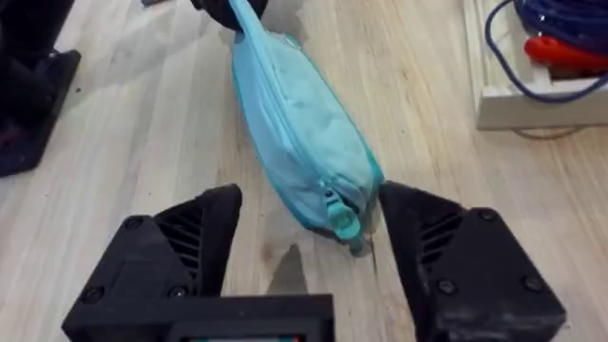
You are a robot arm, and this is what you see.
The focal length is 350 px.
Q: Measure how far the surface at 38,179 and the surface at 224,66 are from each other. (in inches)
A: 9.9 in.
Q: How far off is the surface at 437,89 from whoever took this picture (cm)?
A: 31.2 cm.
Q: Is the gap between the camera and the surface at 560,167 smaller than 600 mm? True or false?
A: True.
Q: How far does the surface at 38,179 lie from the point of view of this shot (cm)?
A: 40.3 cm.
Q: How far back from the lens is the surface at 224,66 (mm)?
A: 411 mm.
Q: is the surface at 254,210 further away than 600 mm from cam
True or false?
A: False.
